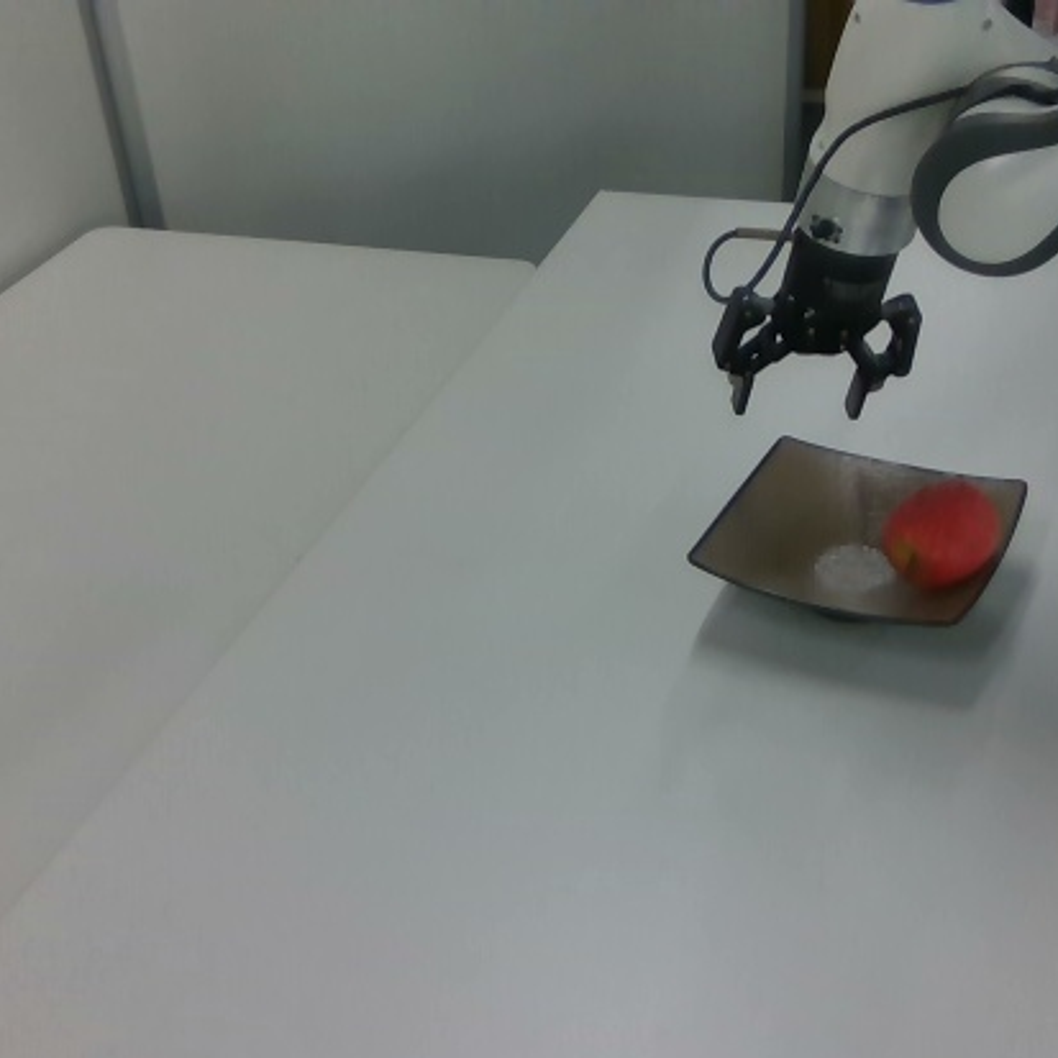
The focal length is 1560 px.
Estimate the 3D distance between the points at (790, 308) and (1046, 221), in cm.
24.7
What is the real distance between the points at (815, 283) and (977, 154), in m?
0.200
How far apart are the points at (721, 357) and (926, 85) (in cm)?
25.7
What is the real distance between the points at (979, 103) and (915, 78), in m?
0.049
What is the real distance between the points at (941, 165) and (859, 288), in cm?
17.1
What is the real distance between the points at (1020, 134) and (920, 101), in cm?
10.3
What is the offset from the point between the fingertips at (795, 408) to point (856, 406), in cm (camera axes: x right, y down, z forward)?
4.6, -0.1, -1.1
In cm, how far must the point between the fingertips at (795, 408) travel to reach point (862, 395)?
5.2
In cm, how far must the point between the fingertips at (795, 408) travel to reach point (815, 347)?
6.9
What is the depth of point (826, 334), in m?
1.167
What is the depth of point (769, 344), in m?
1.174
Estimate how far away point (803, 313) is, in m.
1.153
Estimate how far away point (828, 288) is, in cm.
111.0
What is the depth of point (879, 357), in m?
1.205
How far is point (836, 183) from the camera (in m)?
1.051
